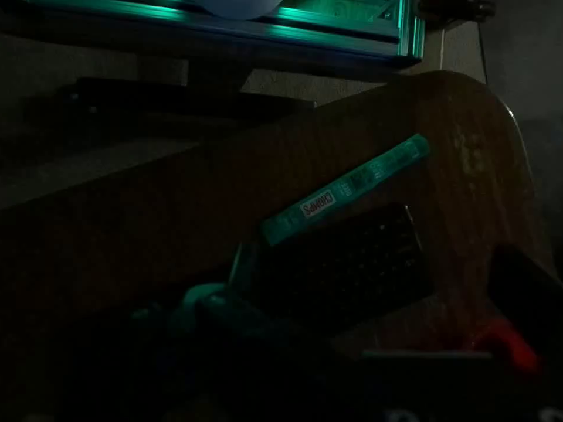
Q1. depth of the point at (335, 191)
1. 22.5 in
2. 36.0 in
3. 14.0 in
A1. 1

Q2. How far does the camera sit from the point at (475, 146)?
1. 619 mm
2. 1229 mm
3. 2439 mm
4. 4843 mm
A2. 1

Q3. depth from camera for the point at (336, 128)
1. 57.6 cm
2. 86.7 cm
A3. 1

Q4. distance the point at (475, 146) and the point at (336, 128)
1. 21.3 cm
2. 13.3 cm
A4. 1

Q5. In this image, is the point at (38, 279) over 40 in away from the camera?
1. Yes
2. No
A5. 2

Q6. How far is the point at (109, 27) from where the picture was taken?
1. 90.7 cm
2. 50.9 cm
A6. 2

